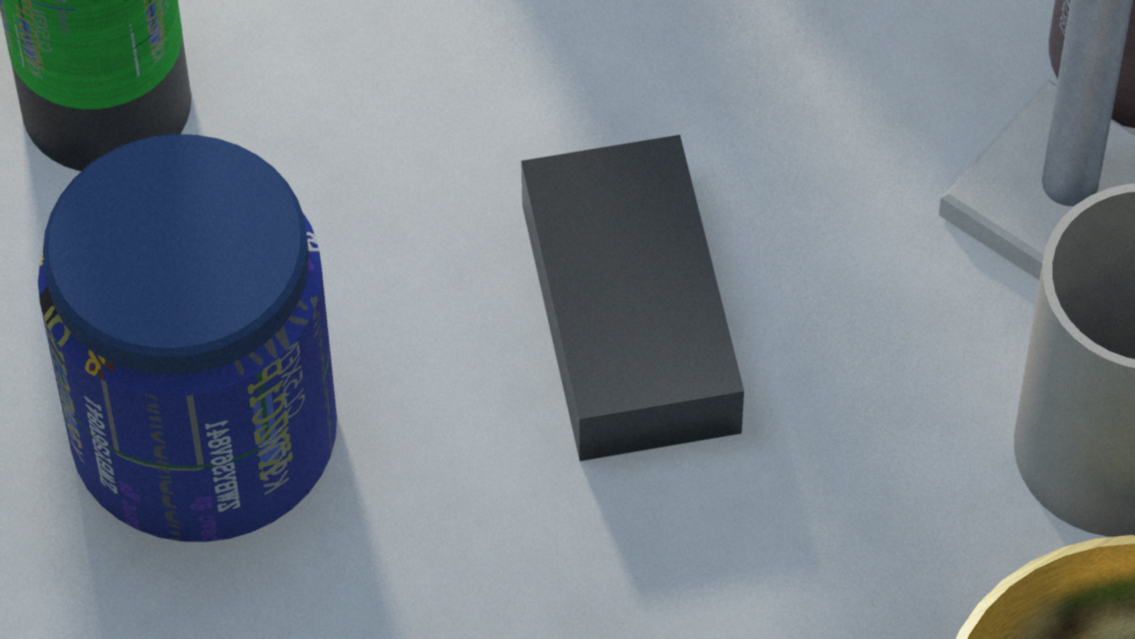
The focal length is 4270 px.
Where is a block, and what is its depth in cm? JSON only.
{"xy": [631, 298], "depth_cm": 142.8}
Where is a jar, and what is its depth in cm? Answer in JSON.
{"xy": [189, 337], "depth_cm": 131.2}
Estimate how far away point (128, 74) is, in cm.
144.3
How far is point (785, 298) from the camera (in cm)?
146.0
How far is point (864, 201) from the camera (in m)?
1.48
